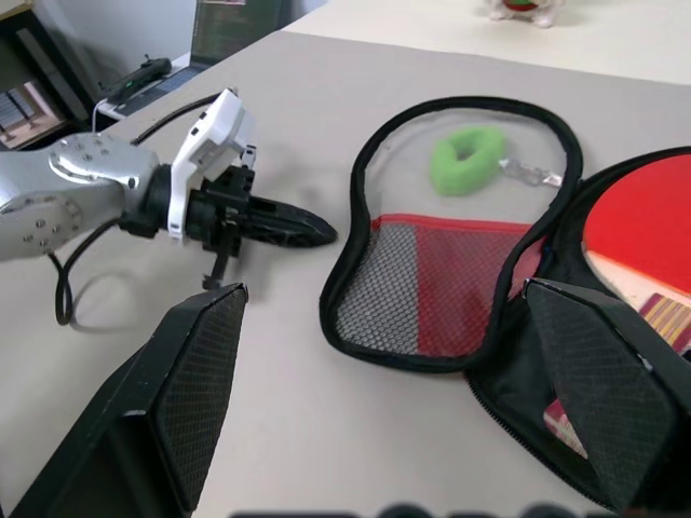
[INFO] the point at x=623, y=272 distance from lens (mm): 264
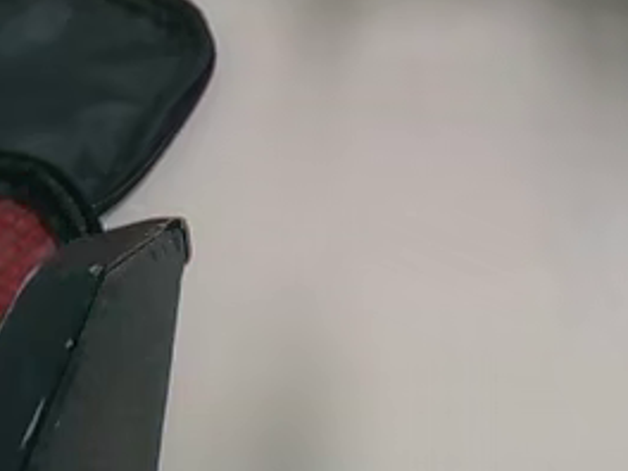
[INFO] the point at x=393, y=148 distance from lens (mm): 285
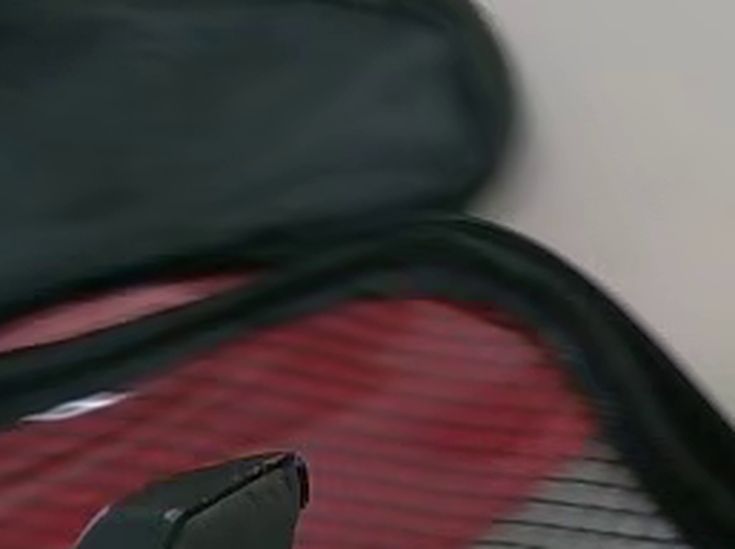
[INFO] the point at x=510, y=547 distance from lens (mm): 138
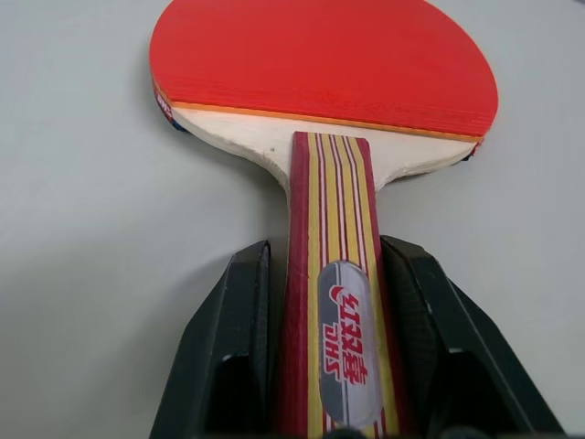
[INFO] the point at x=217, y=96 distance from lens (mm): 112
